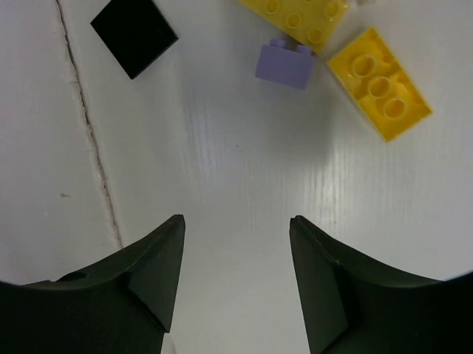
Question: How far in front of the tool tip does the small yellow lego at column 366, row 68 sit along the gripper's pointing direction, ignoring sideways offset? Reply in plain English.
Answer: I'd say 3 in.

Question: Is the small yellow lego at column 366, row 68 positioned to the left or right of the gripper in this frame? Reply in plain English.
Answer: That's right.

Question: how far ahead along the gripper direction is the black square
Reply in plain English.
Answer: The black square is 5 in ahead.

Question: Is the black square positioned to the left or right of the gripper in this frame? Reply in plain English.
Answer: Looks like left.

